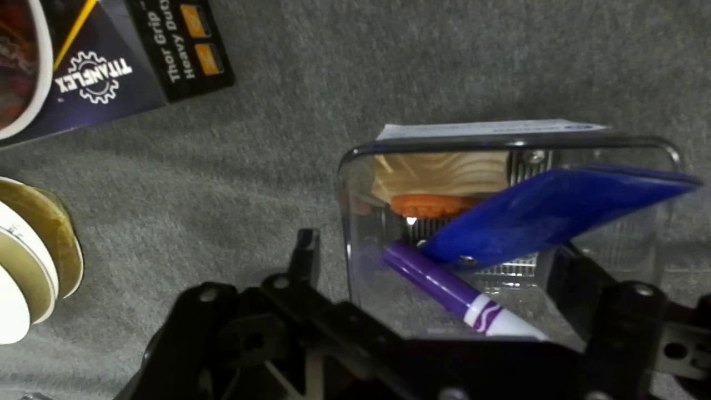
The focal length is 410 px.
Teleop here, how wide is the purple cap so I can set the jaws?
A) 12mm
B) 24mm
A
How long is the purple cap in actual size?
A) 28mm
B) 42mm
B
